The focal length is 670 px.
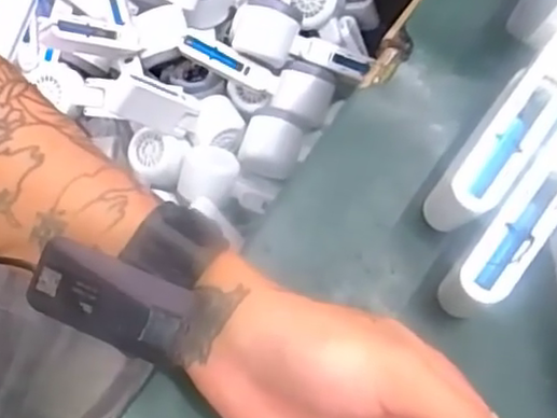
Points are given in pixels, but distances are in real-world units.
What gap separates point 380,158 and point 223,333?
149mm

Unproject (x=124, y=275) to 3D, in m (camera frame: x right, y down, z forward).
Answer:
(-0.062, 0.026, 0.261)

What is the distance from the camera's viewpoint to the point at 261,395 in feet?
0.970

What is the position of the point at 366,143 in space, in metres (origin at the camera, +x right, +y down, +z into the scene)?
(0.044, -0.033, 0.388)

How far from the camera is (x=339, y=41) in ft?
2.385

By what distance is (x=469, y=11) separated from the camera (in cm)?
42.8

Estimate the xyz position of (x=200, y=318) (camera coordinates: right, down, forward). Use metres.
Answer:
(-0.035, 0.048, 0.292)

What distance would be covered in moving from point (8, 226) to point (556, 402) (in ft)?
0.918

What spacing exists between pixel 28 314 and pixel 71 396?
6.5 cm

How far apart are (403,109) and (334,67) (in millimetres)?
320

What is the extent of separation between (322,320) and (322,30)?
1.670 ft

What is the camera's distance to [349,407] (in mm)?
268

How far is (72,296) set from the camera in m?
0.258

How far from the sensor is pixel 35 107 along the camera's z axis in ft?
1.004

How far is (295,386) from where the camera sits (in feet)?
0.896

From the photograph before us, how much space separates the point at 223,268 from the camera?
11.62 inches

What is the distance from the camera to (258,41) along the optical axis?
69.9 centimetres

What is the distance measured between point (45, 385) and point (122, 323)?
21.0cm
